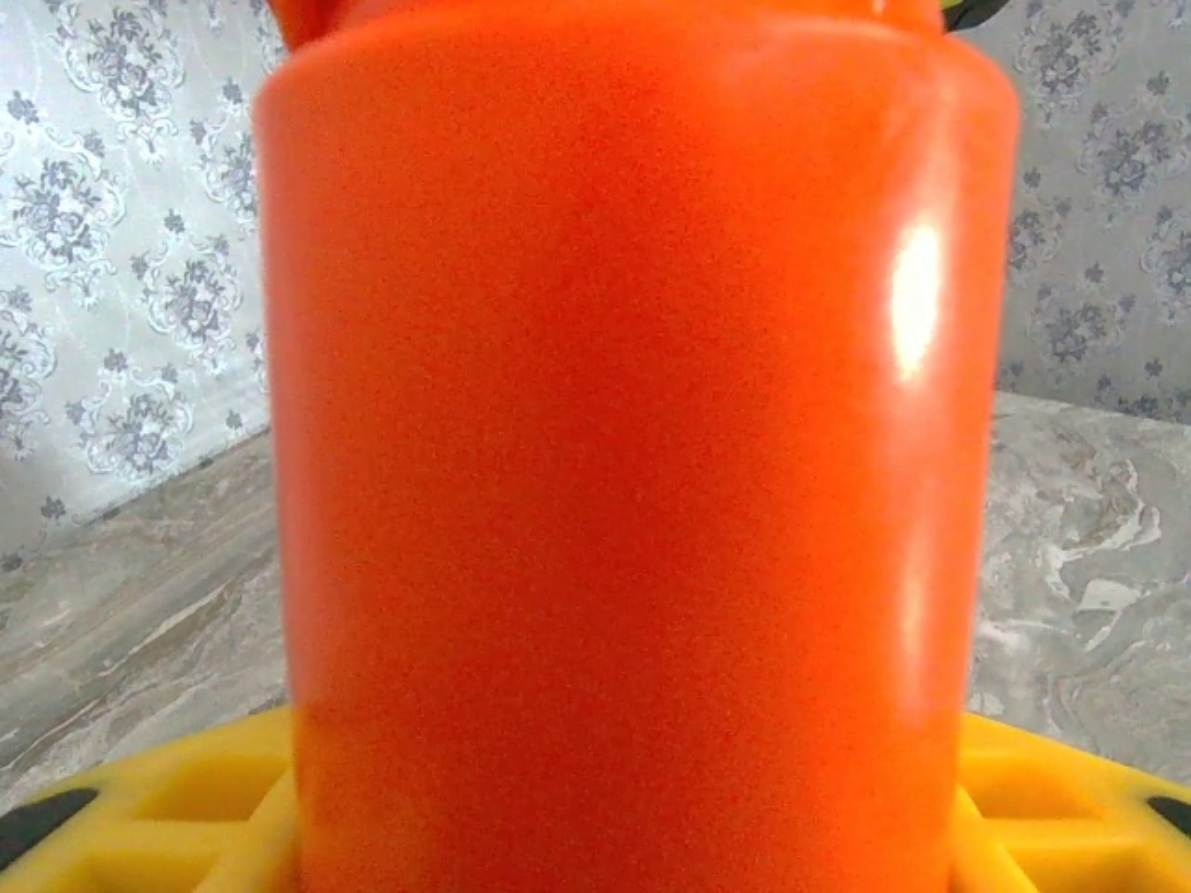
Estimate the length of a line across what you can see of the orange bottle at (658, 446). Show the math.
True size ≈ 5.0 cm
Endpoints: (278, 446), (985, 446)
Size in the image = 985 − 278 = 707 px
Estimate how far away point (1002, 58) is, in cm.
51.7
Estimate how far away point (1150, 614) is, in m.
0.342
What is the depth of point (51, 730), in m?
0.288
